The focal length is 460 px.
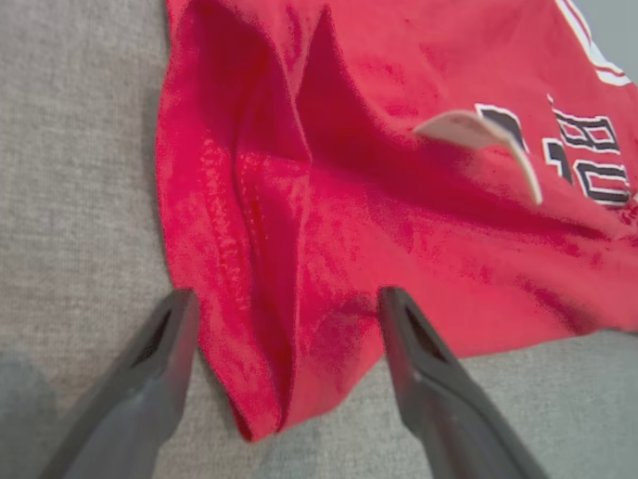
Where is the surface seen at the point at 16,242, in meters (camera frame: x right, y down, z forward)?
(-0.055, 0.001, 0.079)

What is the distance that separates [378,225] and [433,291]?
1.11 inches

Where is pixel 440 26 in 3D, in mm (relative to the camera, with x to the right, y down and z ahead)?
(47, -83, 179)

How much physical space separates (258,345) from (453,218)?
0.09 meters

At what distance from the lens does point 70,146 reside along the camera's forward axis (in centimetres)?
8.8

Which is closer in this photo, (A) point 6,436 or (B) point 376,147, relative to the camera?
(A) point 6,436

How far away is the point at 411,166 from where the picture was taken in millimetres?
135

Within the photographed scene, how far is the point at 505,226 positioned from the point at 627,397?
14.2 centimetres

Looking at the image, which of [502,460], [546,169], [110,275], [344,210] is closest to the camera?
[502,460]

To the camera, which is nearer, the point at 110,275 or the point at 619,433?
the point at 110,275

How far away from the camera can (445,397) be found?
2.93 inches

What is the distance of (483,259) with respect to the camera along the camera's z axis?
16.0 centimetres

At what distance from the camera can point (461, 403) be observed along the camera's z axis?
0.240 feet

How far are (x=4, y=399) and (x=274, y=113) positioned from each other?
79 millimetres

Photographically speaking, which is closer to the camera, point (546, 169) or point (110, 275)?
point (110, 275)

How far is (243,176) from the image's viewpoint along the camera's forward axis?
0.354ft

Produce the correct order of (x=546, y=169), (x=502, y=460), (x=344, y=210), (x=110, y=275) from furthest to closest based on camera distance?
(x=546, y=169) > (x=344, y=210) > (x=110, y=275) > (x=502, y=460)

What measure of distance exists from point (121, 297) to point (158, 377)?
0.02 metres

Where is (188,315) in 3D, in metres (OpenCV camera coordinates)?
(-0.026, 0.015, 0.090)

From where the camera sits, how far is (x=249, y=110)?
4.27 inches

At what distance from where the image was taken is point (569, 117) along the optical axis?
0.24 meters

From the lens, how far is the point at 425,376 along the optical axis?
0.08 meters
